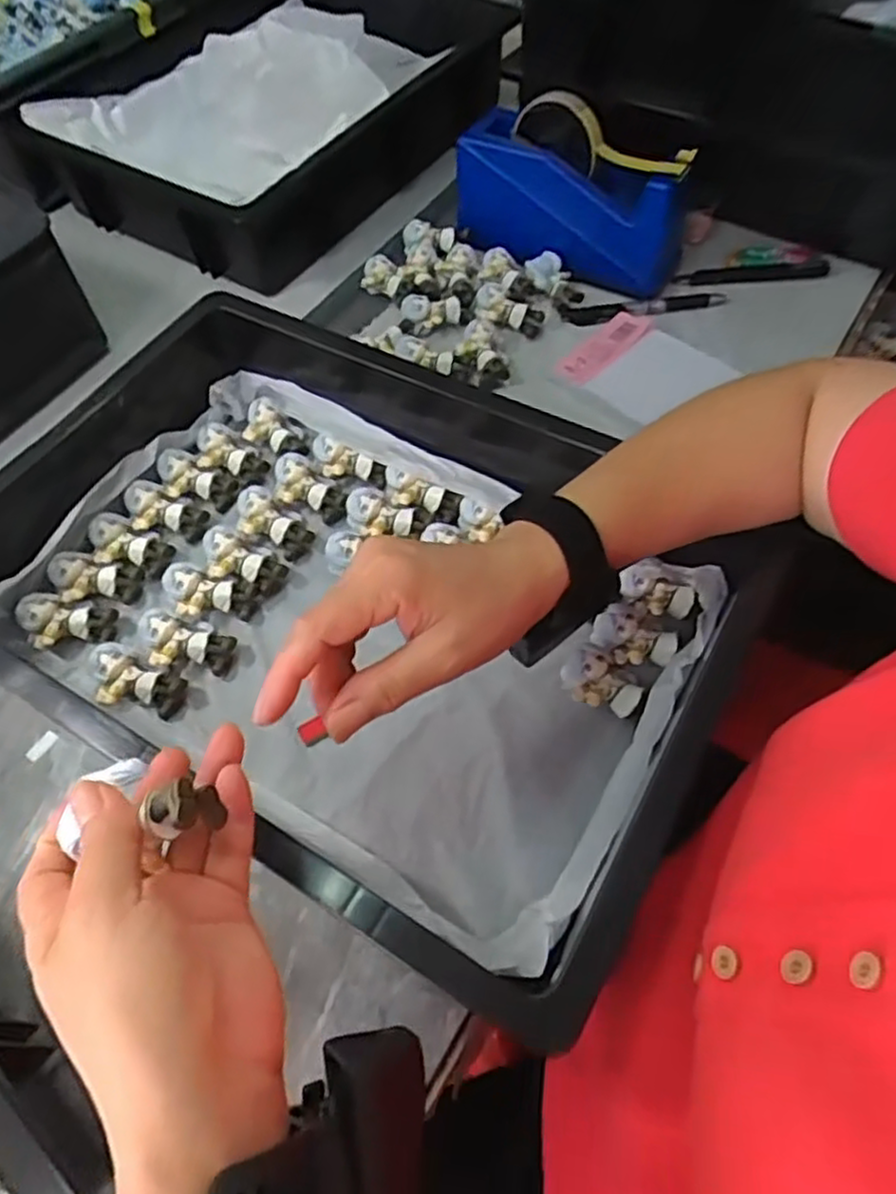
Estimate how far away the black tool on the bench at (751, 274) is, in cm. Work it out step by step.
Edges: (672, 282), (830, 267)
Physical size ≈ 12.9 cm
Size in pixels = √((830 − 672)² + (282 − 267)²) = 159 px
Focal length ≈ 730 px
Depth = focal length × physical size ÷ size in pixels = 730 × 12.9 ÷ 159 = 59.2 cm
